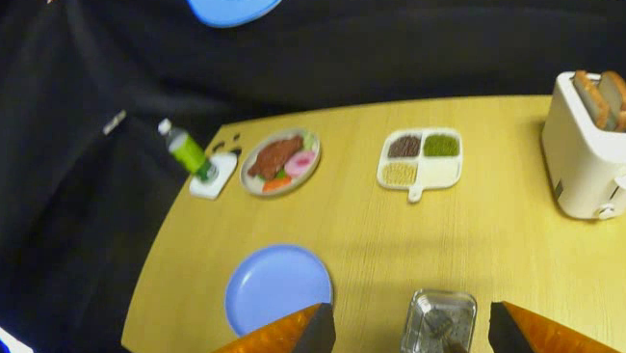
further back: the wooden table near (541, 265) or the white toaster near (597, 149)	the wooden table
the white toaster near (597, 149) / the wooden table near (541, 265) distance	209 mm
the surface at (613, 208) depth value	271 mm
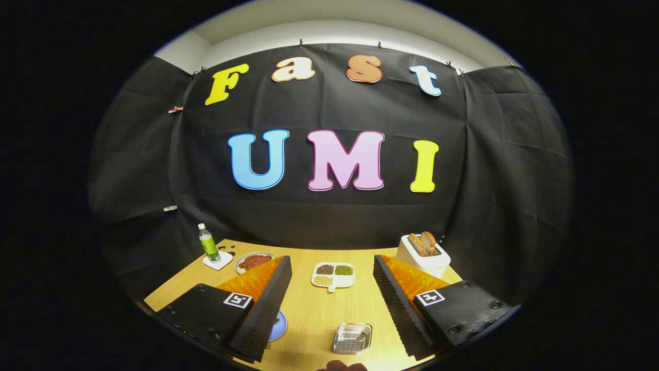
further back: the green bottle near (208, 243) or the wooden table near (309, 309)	the green bottle
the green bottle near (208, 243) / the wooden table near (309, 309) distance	509 mm
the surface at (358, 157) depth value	721 mm
